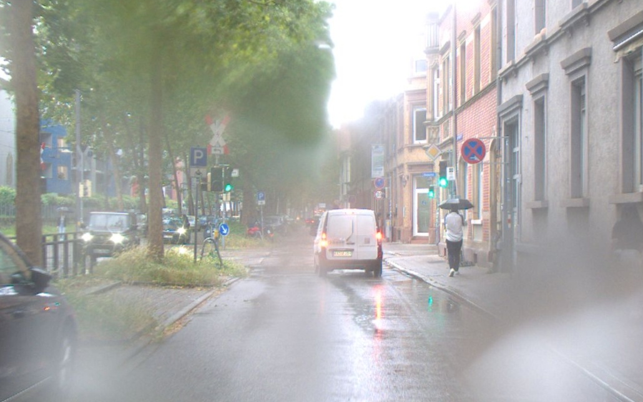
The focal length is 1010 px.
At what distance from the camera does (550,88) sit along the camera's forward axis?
20466mm

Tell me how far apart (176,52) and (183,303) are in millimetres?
9569

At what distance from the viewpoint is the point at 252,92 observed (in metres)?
56.9

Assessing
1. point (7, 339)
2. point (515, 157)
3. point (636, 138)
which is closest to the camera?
point (7, 339)

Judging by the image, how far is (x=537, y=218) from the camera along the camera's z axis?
2162cm

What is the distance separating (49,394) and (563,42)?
556 inches

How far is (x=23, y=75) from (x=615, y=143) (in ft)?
30.0

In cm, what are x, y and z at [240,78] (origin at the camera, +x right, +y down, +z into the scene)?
(-447, -637, 5575)

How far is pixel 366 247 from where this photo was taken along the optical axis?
27.1 metres

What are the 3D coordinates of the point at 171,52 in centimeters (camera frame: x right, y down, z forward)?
(-348, -329, 2372)

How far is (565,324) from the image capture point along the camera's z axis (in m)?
13.9

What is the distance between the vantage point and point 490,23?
27440 mm

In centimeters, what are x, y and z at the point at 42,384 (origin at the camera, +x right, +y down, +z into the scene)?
(-206, 130, 753)

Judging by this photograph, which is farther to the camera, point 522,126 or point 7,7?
point 522,126

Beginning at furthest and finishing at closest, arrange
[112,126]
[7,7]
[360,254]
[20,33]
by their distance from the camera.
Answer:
[112,126] → [360,254] → [7,7] → [20,33]

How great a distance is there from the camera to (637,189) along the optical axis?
50.6 ft

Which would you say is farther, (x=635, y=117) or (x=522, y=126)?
(x=522, y=126)

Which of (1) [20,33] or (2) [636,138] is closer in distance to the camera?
(1) [20,33]

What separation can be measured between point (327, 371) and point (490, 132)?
1832 centimetres

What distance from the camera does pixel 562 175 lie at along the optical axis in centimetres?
1945

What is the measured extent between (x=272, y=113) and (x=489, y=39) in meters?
31.7

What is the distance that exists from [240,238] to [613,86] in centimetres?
4195

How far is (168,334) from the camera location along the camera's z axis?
495 inches
